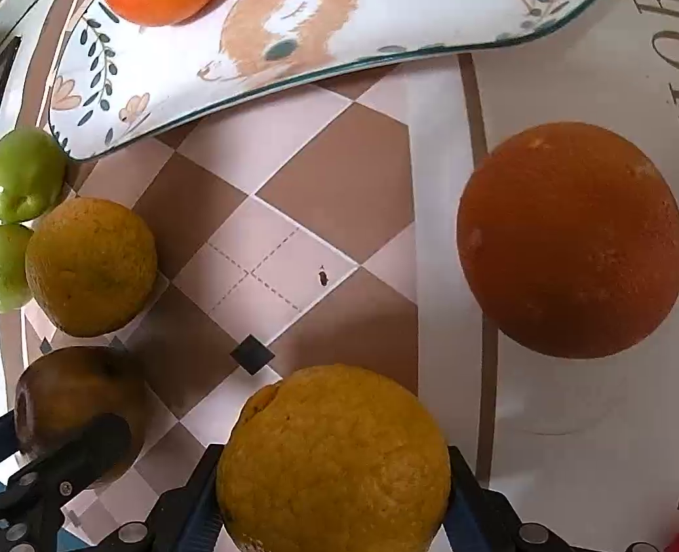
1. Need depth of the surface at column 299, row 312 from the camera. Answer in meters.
0.137 meters
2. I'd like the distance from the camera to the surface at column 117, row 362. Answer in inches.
5.9 inches
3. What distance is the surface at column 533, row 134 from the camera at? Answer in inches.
2.9 inches
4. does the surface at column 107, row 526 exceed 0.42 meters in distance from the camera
No
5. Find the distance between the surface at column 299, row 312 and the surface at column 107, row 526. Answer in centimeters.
19.0 centimeters
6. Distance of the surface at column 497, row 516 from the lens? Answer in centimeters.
7.2 centimeters
